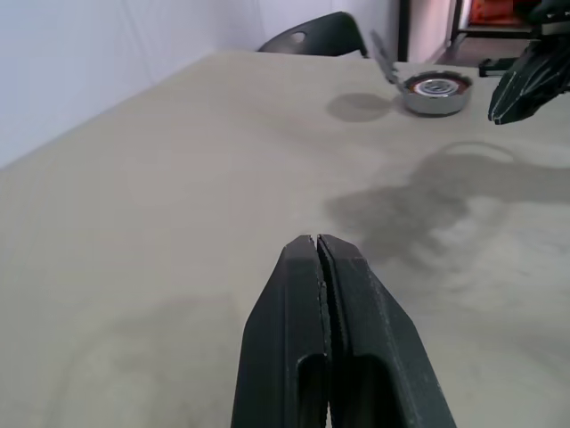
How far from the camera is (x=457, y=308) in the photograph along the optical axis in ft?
0.814

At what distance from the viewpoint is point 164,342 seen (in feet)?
0.858

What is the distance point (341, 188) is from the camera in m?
0.365

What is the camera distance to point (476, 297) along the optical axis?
25.2 cm

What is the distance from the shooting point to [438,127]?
0.427 metres

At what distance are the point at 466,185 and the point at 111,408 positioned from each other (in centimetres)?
35.0

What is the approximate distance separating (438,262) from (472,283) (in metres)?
0.029

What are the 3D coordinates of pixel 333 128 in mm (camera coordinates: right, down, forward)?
(62, -114, 460)

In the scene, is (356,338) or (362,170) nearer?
(356,338)

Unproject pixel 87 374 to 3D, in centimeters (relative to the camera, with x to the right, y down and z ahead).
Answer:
(-14.4, 11.5, 25.2)

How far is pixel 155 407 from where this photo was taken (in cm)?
22.6

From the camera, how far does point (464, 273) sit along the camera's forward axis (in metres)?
0.268

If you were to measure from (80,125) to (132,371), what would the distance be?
0.526 meters

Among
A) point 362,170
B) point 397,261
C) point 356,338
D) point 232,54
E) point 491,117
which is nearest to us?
point 356,338

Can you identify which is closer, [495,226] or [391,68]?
[495,226]

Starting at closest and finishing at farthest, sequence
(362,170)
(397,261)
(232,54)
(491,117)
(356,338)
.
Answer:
(356,338) → (491,117) → (397,261) → (362,170) → (232,54)

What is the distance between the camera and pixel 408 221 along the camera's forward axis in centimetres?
31.8

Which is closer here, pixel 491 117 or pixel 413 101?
pixel 491 117

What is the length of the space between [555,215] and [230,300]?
285 mm

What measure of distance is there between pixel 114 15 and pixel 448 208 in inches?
24.94

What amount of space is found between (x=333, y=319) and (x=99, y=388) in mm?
246

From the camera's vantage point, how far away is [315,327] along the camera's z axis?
0.205ft

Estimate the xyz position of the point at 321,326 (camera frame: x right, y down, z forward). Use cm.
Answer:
(0.7, 2.0, 6.3)
